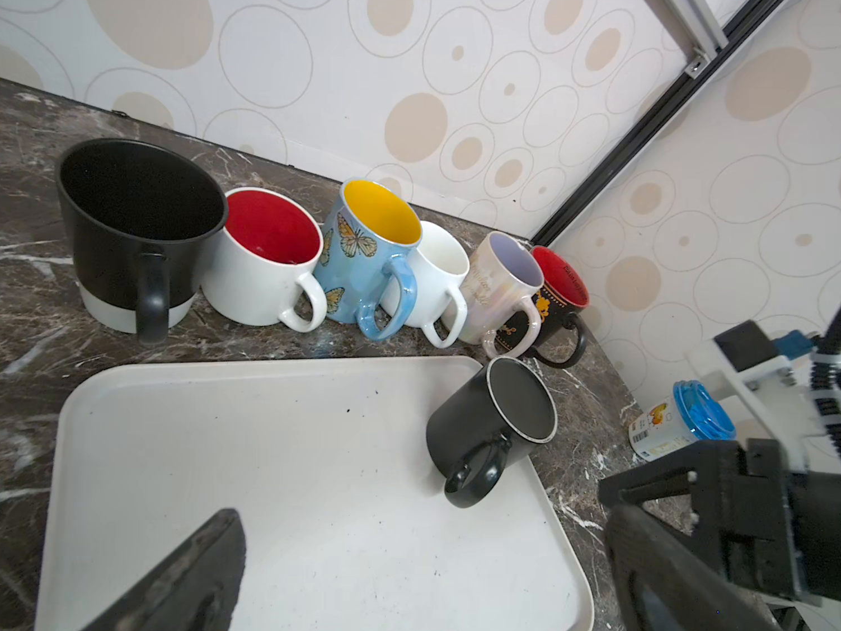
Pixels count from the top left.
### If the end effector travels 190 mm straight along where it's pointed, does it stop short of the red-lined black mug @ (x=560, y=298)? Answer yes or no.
Yes

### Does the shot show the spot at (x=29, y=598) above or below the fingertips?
Below

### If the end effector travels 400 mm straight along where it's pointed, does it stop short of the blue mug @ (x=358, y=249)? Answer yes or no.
No

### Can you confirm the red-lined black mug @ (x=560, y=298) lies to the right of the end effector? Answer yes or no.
Yes

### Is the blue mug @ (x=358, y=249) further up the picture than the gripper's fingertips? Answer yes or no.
Yes

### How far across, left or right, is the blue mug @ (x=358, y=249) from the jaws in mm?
Left: 56 mm

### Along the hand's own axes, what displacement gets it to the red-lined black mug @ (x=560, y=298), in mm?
Right: 171 mm / down: 101 mm / forward: 366 mm

